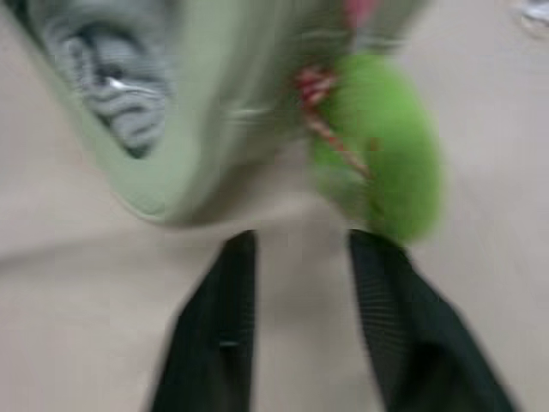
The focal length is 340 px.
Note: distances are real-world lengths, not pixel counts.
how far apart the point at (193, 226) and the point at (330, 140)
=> 8 cm.
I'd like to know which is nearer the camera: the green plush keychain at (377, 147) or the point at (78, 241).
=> The green plush keychain at (377, 147).
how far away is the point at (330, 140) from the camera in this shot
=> 9 cm.
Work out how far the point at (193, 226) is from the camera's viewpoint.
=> 14 cm.
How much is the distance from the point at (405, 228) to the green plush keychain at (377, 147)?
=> 2 cm.
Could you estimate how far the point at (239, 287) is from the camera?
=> 7 cm.
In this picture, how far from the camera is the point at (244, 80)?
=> 8 cm.
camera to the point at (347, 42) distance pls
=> 8 cm.
